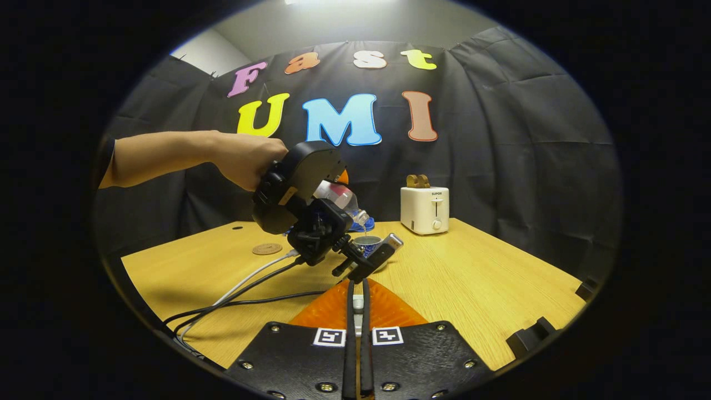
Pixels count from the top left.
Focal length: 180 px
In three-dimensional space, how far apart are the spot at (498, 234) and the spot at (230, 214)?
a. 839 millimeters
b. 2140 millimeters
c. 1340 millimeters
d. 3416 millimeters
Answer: c.
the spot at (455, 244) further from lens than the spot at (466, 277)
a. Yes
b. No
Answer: a.
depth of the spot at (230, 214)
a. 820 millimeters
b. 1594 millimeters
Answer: a.
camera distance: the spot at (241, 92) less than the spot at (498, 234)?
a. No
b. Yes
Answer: a.
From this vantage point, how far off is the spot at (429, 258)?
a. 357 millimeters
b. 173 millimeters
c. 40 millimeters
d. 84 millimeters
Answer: a.
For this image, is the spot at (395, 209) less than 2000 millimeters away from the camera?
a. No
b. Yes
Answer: b.
